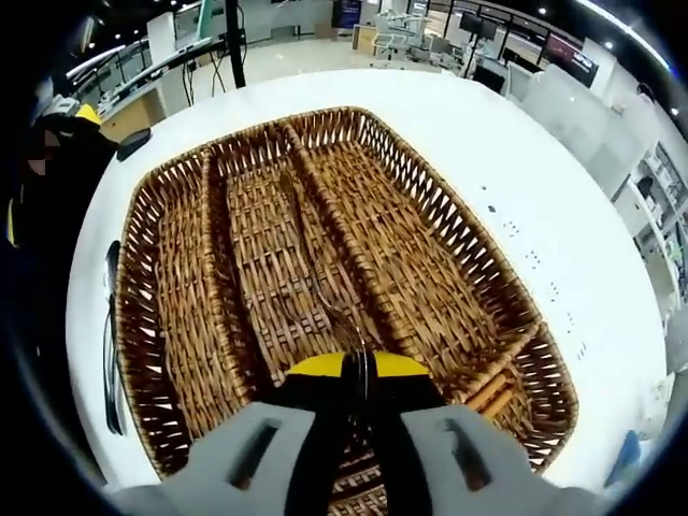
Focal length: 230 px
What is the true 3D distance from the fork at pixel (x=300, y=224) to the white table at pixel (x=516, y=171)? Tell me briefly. About 318 mm.
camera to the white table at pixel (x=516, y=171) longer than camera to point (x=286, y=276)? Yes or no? yes
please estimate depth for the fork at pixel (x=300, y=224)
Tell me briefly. Somewhere near 180 mm.
